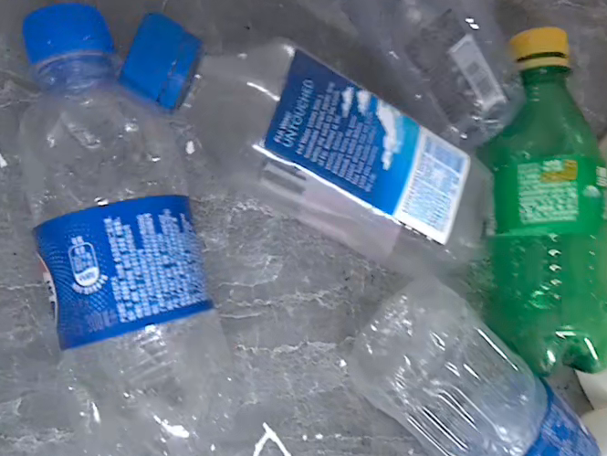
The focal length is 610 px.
What distance separates the point at (286, 329) from the point at (547, 109)? Measure in mm. A rough figure will do. Number only.

161

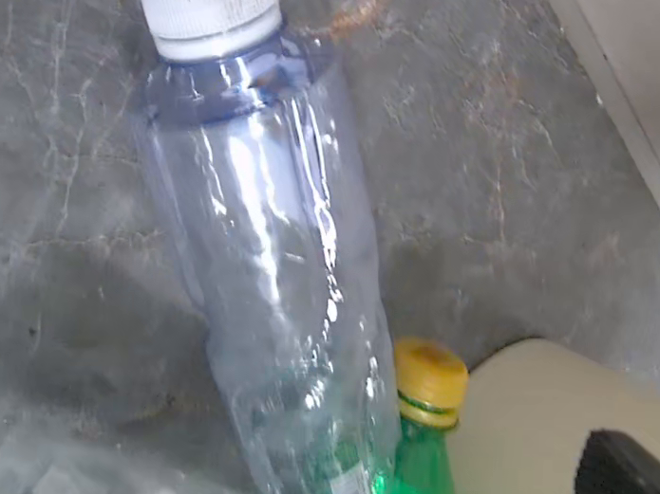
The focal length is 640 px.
What distance separates the point at (498, 106) from the point at (323, 151)? Measure in mm. A rough figure will do. Number only.

157

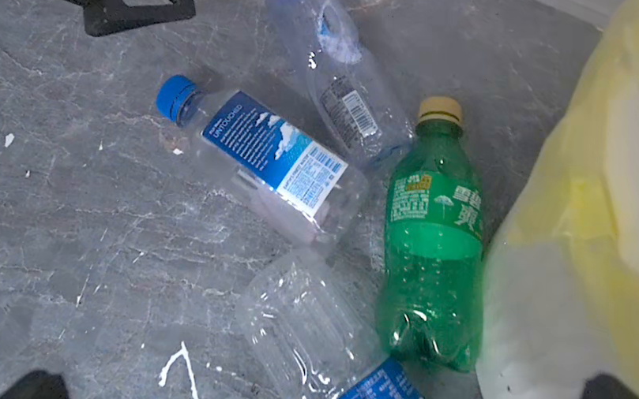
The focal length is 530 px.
What distance separates the point at (565, 11) from the point at (122, 102)? Measure in mm. A rough figure will do. Number only.

382

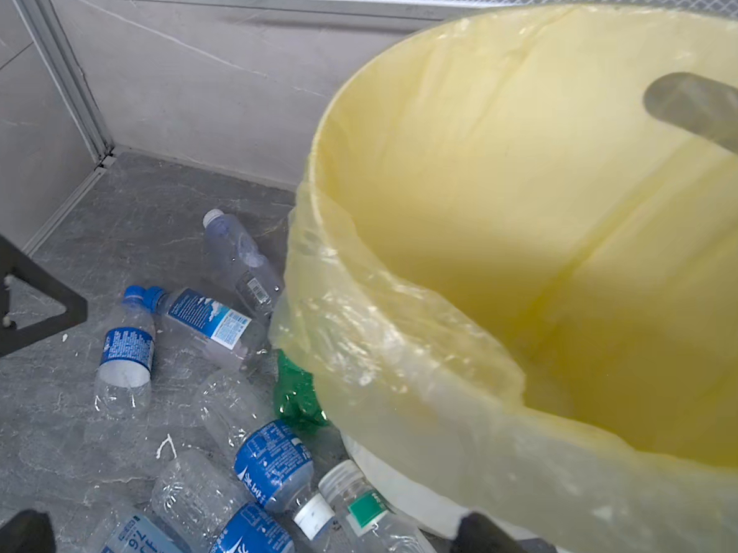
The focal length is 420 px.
What distance separates the point at (66, 434) from the point at (211, 517)? Measure in mm. A rough figure will do. Number only.

220

